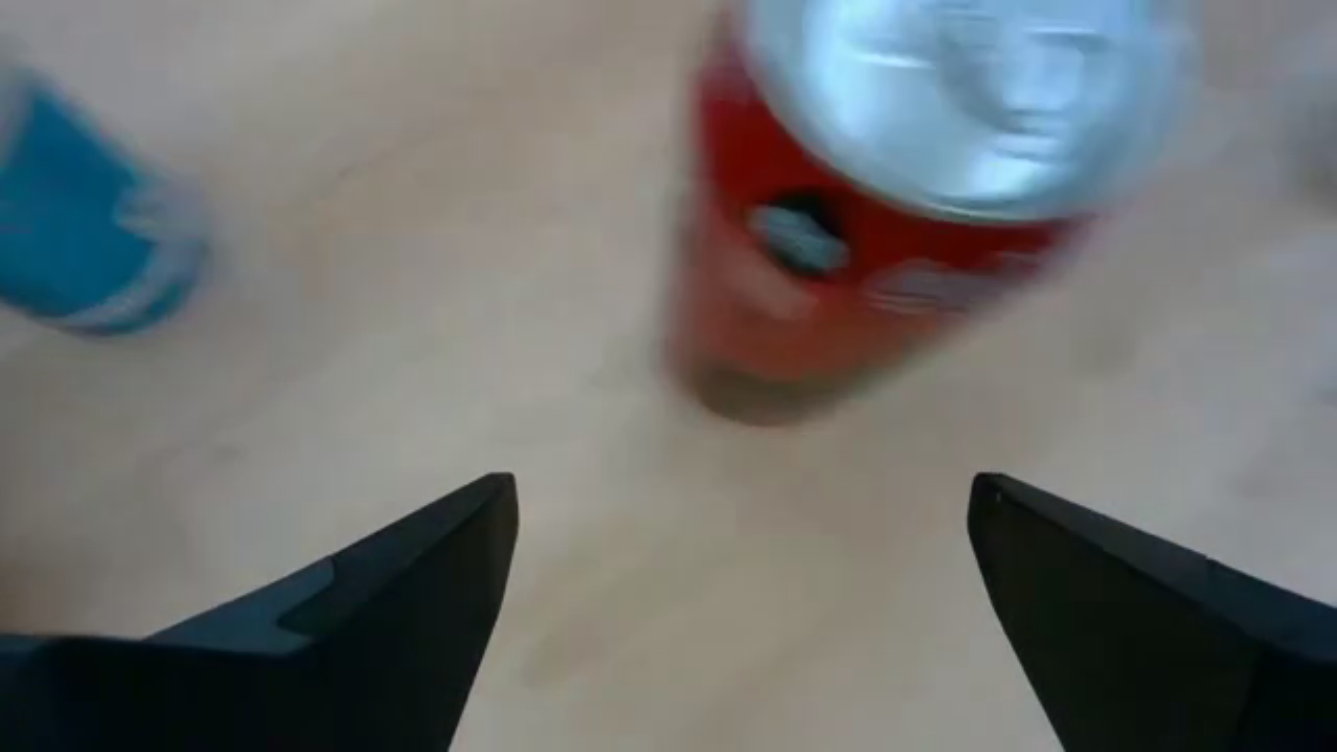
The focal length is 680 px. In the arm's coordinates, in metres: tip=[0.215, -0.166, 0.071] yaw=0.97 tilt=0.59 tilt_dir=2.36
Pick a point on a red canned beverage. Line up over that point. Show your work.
Red canned beverage: at (926, 128)
Where the gripper would land: (676, 519)
Offset right in the image ≈ 0.017 m
Offset up in the image ≈ 0.043 m
Image right, in the arm's axes = (cos(yaw), sin(yaw)) = (cos(0.97), sin(0.97)) = (0.565, 0.825)
Image up, in the arm's axes = (-sin(yaw), cos(yaw)) = (-0.825, 0.565)
Move = offset right · image right + offset up · image up = 0.017 · (0.565, 0.825) + 0.043 · (-0.825, 0.565) = (-0.026, 0.038) m
Goal = tip + move = (0.215, -0.166) + (-0.026, 0.038) = (0.189, -0.128) m
Length of the move = √((-0.026)² + 0.038²) = 0.046 m
Lined up already (within 0.02 m)? 0.046 ≥ 0.02, so no
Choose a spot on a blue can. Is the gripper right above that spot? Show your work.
Blue can: at (99, 226)
Where the gripper would land: (676, 519)
Offset right in the image ≈ -0.143 m
Offset up in the image ≈ 0.068 m
Image right, in the arm's axes = (cos(yaw), sin(yaw)) = (cos(0.97), sin(0.97)) = (0.565, 0.825)
Image up, in the arm's axes = (-sin(yaw), cos(yaw)) = (-0.825, 0.565)
Move = offset right · image right + offset up · image up = -0.143 · (0.565, 0.825) + 0.068 · (-0.825, 0.565) = (-0.137, -0.080) m
Goal = tip + move = (0.215, -0.166) + (-0.137, -0.080) = (0.078, -0.246) m
Length of the move = √((-0.137)² + (-0.080)²) = 0.159 m
Lined up (within 0.02 m)? 0.159 ≥ 0.02, so no
